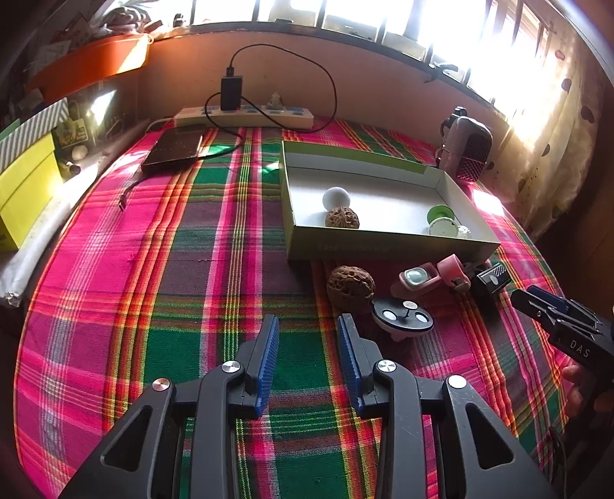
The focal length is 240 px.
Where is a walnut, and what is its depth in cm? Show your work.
Location: (340, 217)
Endpoints: (326, 216), (357, 218)
Apparent span = √((357 − 326)² + (218 − 216)²) = 31 px
Physical span ≈ 2.6 cm
Depth = focal length × physical span ÷ apparent span = 240 × 2.6 ÷ 31 = 20.1 cm
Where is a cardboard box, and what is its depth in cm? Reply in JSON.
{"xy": [393, 193], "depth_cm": 27.5}
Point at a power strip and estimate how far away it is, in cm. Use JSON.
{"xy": [246, 116], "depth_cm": 34.7}
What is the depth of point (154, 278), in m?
0.147
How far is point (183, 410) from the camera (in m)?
0.061
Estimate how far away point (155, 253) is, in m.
0.161
